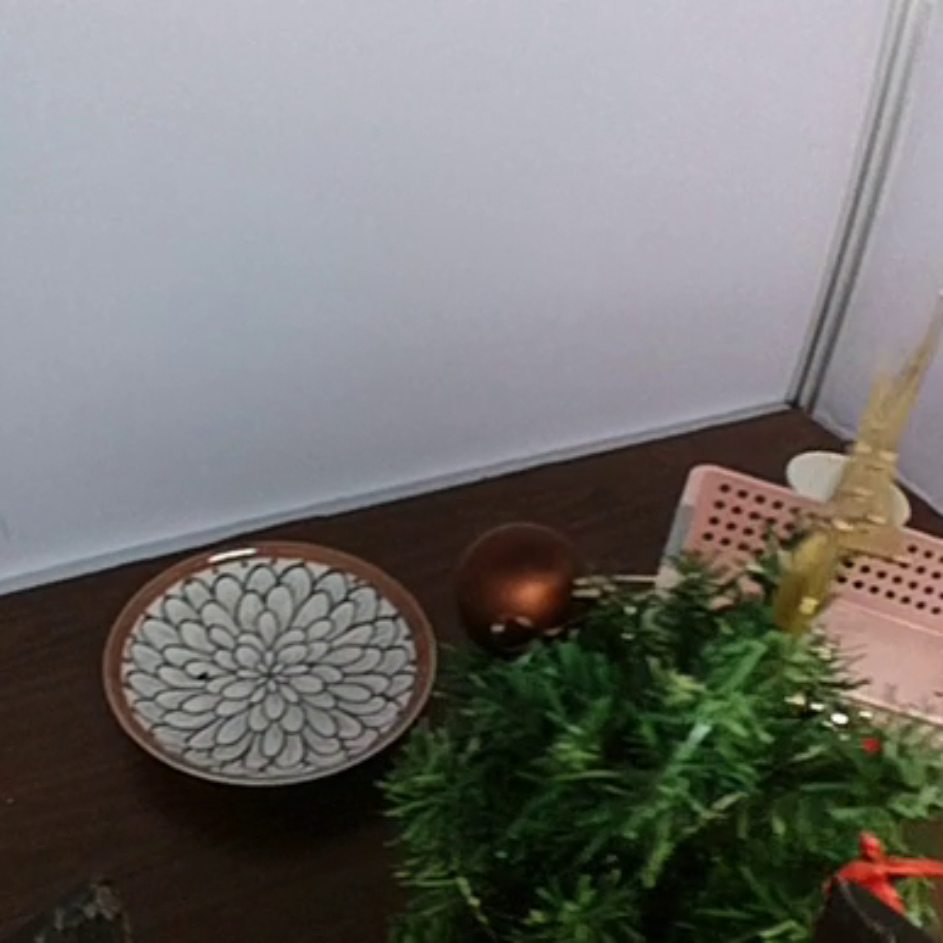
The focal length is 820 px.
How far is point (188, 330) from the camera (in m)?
0.556
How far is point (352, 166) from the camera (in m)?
0.548
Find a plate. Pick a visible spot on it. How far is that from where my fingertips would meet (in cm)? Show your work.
Where the fingertips would meet: pixel (471, 937), depth ≈ 9.3 cm
Plate: pixel (264, 663), depth ≈ 51.7 cm
Forward = object depth - fingertip depth = 51.7 - 9.3 = 42.4 cm
Right of the fingertips ≈ -13.0 cm
Down from the fingertips ≈ 4.5 cm
Straight-line distance = sqrt(forward^2 + right^2 + down^2) = sqrt(42.4^2 + (-13.0)^2 + 4.5^2) = 44.6 cm
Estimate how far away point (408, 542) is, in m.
0.651
